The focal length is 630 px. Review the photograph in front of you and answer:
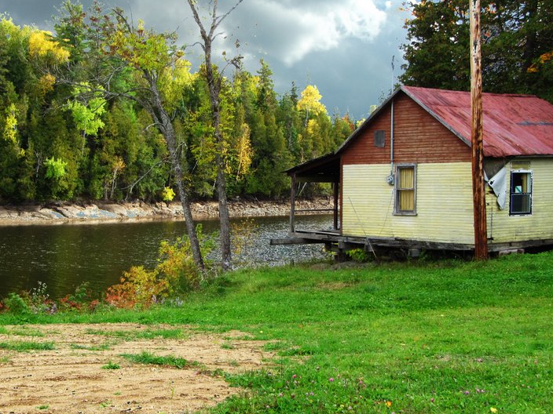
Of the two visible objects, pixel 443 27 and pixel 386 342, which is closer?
pixel 386 342

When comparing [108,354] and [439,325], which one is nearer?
[108,354]

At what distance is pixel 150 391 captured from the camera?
812cm

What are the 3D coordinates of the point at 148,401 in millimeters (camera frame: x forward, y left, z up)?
(7677, 1547, -2361)

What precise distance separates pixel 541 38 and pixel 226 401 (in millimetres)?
31247

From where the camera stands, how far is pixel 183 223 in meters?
69.0

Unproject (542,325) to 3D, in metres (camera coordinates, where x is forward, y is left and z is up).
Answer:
(12.70, -5.20, -2.32)

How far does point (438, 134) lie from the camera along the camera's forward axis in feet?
74.4

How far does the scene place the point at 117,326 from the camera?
14.1 metres

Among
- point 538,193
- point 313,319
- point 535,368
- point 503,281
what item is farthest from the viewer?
point 538,193

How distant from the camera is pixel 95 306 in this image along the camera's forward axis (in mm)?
18958

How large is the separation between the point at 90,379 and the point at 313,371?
3.12m

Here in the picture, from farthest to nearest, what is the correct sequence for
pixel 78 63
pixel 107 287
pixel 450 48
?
pixel 78 63
pixel 450 48
pixel 107 287

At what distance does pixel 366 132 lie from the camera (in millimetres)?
24809

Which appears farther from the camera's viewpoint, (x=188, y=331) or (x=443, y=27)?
(x=443, y=27)

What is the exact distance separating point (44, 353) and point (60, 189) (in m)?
72.1

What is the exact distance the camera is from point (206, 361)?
10.1 meters

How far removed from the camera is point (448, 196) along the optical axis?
22.4m

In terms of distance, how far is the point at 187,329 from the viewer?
44.6 feet

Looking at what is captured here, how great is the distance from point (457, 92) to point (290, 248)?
19.8 meters

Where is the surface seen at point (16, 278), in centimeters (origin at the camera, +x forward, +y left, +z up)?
(3182, 1319, -365)

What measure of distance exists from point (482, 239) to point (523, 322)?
7.89 meters

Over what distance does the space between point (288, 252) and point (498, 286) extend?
895 inches
